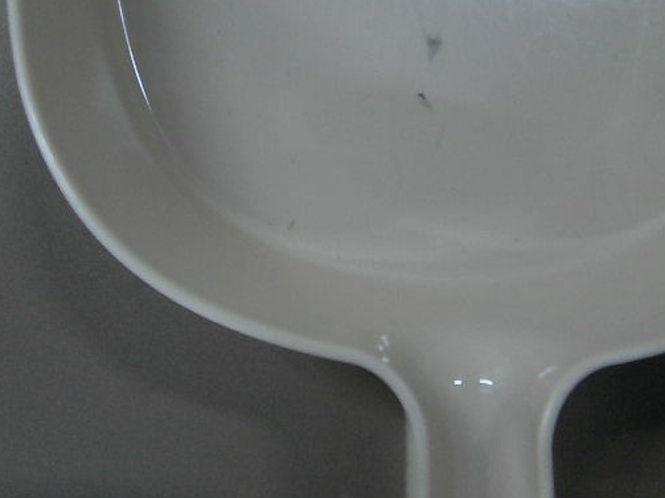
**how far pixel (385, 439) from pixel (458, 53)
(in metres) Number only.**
0.119

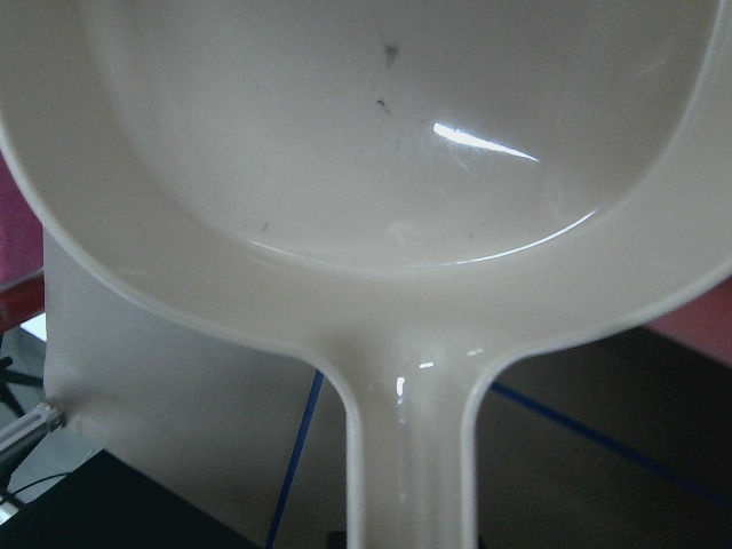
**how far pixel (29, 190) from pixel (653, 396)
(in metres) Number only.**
0.451

